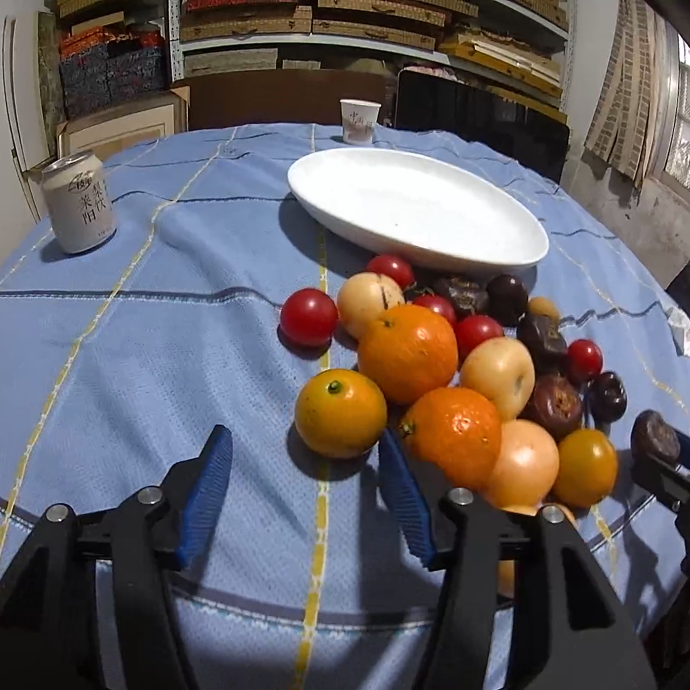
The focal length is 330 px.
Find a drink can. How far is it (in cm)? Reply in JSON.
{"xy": [80, 208], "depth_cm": 22.0}
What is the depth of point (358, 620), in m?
0.089
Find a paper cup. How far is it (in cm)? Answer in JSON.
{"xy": [359, 121], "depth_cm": 46.3}
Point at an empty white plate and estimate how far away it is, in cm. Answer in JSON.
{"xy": [415, 251], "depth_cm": 19.2}
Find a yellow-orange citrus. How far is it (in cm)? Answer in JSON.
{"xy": [341, 414], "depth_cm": 11.5}
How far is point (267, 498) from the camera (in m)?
0.123
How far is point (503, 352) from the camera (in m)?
0.132
